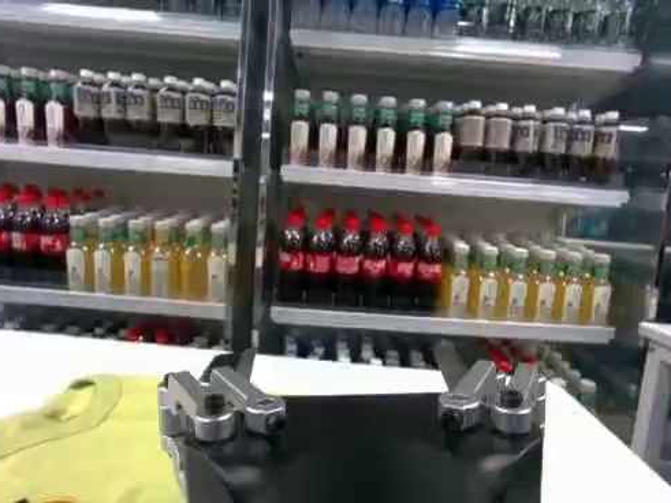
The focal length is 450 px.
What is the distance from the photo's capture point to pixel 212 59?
1.342 meters

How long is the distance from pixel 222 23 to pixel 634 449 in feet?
4.622

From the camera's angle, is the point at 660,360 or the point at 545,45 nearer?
the point at 660,360

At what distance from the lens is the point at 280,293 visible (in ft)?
3.840

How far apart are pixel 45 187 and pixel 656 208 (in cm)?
171.0

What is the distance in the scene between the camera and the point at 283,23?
105.8 centimetres

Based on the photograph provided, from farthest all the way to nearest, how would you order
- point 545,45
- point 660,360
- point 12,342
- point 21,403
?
point 545,45
point 660,360
point 12,342
point 21,403

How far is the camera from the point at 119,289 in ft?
3.841

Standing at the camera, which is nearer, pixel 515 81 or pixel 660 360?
pixel 660 360

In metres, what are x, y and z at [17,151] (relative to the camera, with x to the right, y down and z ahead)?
(-0.800, -0.252, 1.134)

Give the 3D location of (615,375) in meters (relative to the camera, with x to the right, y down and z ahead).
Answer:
(0.727, 0.321, 1.156)

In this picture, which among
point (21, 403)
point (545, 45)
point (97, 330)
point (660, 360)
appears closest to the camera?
point (21, 403)

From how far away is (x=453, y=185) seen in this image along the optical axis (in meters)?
1.132

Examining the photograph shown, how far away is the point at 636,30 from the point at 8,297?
1753 mm

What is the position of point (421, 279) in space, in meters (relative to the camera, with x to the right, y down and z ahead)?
(0.222, 0.073, 1.170)

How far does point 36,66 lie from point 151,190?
1.758 ft

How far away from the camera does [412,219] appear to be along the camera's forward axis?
1329mm

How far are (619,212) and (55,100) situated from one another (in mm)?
1507

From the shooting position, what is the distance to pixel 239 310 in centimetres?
105.3

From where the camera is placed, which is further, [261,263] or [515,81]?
[515,81]

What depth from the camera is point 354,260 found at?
1.167m

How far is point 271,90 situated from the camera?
1020 millimetres

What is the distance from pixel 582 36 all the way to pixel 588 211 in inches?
19.33
